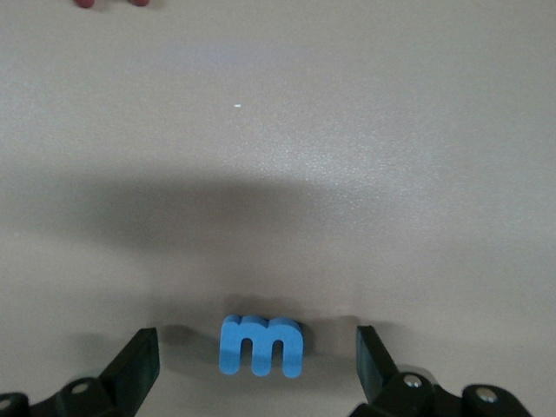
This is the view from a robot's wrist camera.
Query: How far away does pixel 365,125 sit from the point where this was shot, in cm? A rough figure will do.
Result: Roughly 15 centimetres from the viewpoint.
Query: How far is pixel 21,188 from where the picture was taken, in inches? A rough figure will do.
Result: 6 inches from the camera.
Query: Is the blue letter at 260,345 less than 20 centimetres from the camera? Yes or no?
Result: yes
